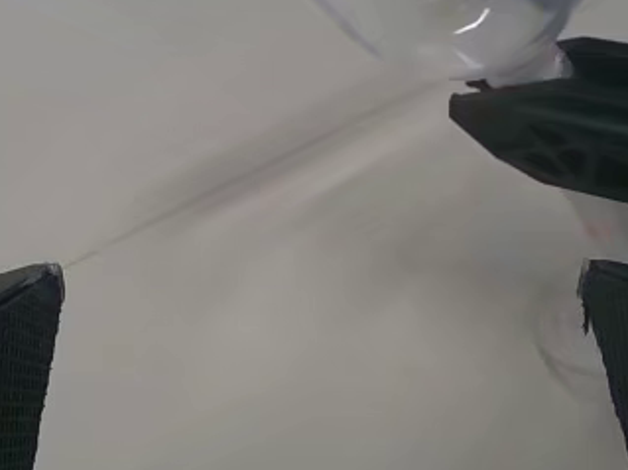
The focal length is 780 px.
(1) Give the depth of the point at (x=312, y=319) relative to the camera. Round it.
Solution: about 0.24 meters
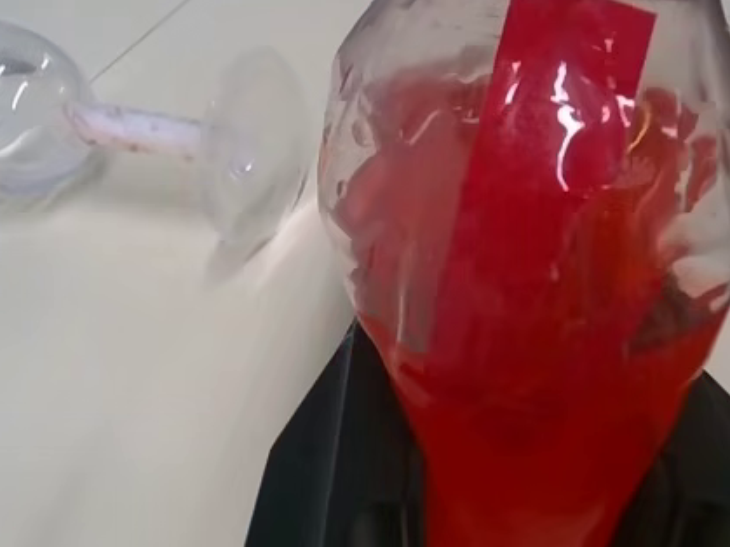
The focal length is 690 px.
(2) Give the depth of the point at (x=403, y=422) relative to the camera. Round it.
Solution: about 0.06 meters
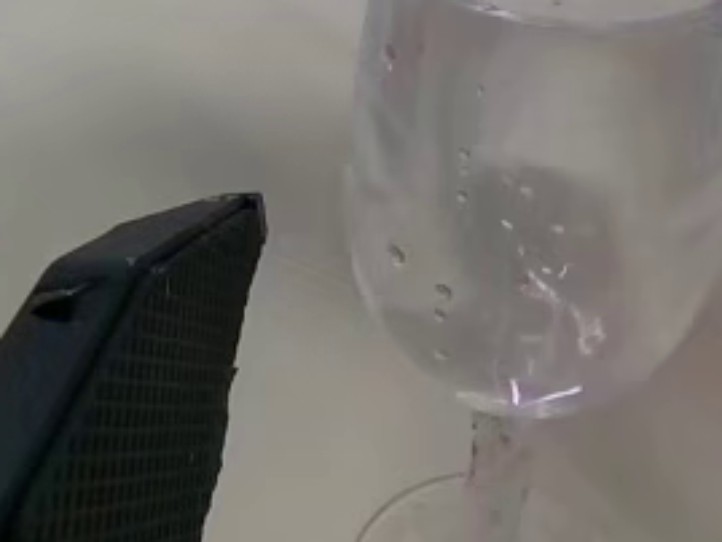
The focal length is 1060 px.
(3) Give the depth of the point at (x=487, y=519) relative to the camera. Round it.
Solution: about 0.25 meters
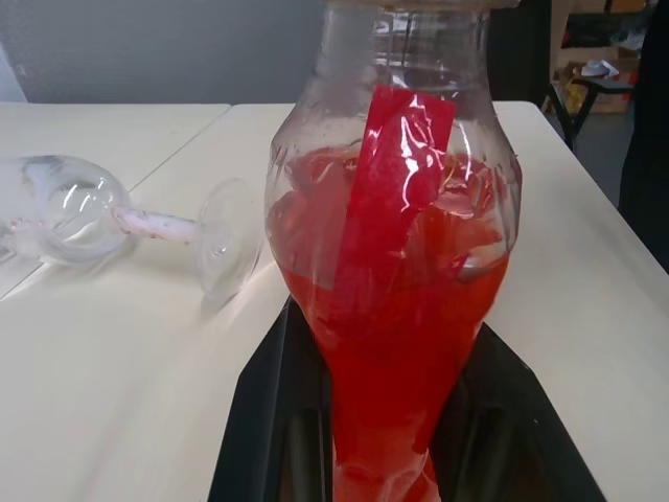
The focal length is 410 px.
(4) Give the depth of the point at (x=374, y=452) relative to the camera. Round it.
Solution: about 0.07 meters
